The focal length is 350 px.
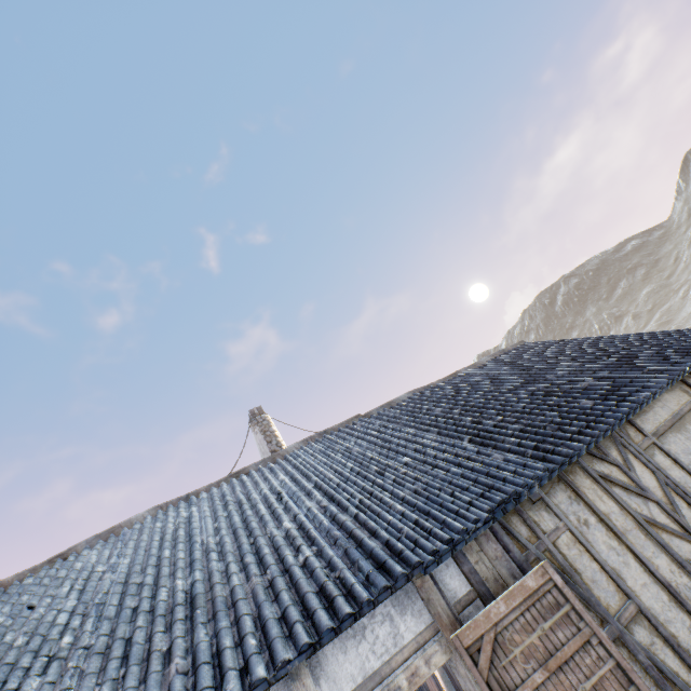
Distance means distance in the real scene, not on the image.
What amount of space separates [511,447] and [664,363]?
354 cm

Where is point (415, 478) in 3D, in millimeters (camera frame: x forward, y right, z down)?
(4562, 920, 1761)

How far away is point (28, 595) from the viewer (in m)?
4.79

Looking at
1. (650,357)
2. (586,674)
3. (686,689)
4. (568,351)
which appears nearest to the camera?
(586,674)

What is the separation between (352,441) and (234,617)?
3728 millimetres

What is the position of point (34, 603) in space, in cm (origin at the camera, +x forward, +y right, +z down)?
(454, -409, 338)

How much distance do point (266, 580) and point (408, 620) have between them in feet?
4.83

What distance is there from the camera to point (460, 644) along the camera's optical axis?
3166mm

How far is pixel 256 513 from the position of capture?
5.10 metres

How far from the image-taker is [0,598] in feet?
16.1

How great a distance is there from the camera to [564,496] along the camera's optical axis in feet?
14.4

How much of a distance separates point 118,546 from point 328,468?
135 inches

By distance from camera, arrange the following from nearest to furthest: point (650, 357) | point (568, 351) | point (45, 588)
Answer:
1. point (45, 588)
2. point (650, 357)
3. point (568, 351)

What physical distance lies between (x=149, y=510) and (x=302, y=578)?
429 cm

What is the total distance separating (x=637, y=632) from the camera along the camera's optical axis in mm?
3514

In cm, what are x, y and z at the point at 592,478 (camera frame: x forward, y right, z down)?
(460, 328, 177)

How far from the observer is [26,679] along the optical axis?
318 cm

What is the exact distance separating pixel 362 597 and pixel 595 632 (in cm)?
218

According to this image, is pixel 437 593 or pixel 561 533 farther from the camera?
pixel 561 533

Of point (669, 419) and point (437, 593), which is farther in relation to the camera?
point (669, 419)

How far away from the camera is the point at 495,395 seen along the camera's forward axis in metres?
6.79

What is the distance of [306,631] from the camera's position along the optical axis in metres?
2.78

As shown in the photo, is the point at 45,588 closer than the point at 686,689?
No
